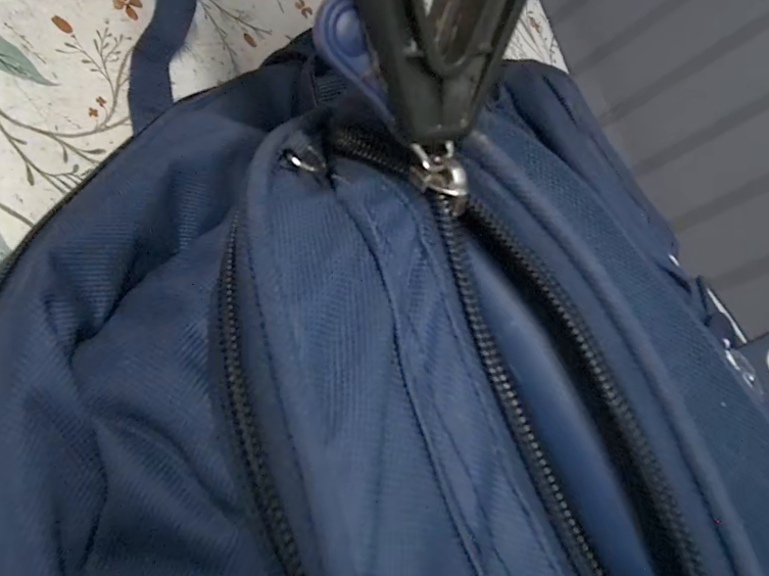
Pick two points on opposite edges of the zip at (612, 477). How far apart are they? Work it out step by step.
Actual span: about 2.0 cm
Edge pixels: (548, 513), (653, 455)
Apparent span = sqrt((653 - 548)^2 + (513 - 455)^2) = 120 px
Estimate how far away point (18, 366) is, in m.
0.133
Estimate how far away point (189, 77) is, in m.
0.303
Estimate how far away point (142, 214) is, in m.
0.160
